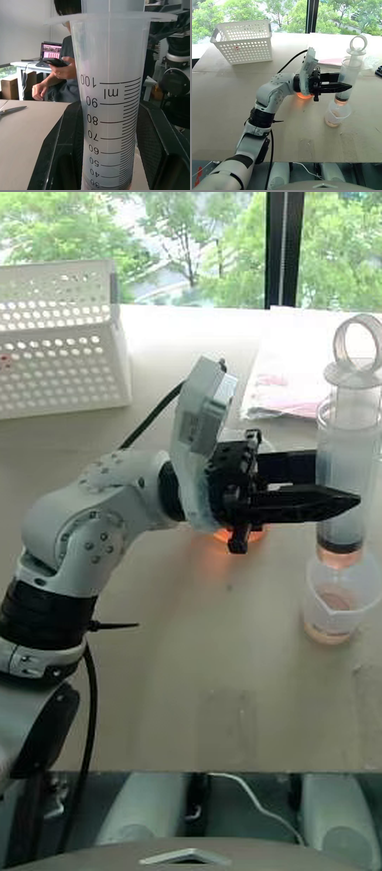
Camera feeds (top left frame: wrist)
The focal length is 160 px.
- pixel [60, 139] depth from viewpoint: 62 mm.
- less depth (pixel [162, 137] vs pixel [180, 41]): Pixel [162, 137].
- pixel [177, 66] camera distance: 339 mm.
